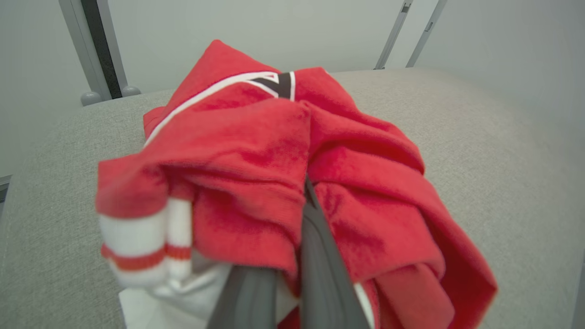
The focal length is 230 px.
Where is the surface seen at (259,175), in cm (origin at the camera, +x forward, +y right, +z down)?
(7.3, -1.0, 0.3)

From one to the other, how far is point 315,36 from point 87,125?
690mm

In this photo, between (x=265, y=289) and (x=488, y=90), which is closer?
(x=265, y=289)

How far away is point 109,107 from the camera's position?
0.293 m

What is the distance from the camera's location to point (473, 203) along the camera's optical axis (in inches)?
9.52

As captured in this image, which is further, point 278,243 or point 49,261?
point 49,261

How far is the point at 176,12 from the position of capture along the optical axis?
0.478m

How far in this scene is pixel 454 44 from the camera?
2.558 ft

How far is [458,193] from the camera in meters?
0.248

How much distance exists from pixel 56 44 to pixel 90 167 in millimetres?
387

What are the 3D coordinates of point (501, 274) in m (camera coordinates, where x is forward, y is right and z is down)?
(0.187, 0.188, 0.098)

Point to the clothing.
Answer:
[274,151]

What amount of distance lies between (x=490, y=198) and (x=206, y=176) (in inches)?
12.62

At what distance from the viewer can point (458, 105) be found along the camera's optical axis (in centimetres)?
44.0

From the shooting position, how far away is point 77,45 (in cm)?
41.6

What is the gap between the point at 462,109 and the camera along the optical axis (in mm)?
425

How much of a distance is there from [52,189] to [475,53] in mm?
1087

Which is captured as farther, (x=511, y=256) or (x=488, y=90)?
(x=488, y=90)

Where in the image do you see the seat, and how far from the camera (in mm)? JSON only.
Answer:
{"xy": [480, 137], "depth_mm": 353}
